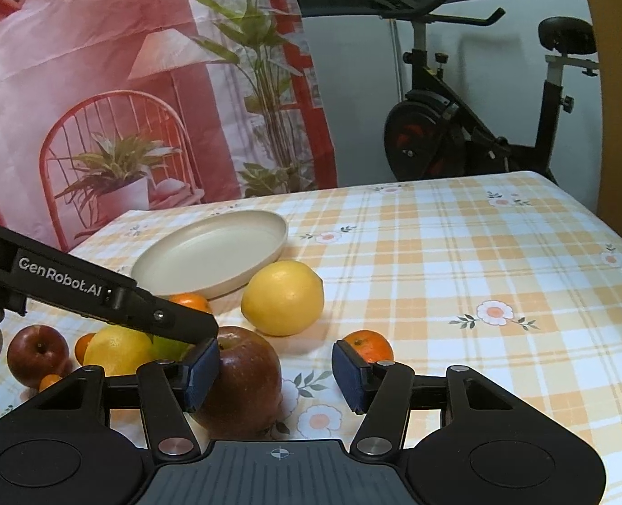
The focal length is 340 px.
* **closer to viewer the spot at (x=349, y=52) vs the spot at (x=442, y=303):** spot at (x=442, y=303)
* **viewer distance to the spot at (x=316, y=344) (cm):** 24.8
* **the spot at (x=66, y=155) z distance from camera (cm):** 63.4
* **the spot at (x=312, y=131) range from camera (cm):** 109.9
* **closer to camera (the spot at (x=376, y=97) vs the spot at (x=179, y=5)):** spot at (x=179, y=5)
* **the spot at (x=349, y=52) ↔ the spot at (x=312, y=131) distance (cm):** 68.0
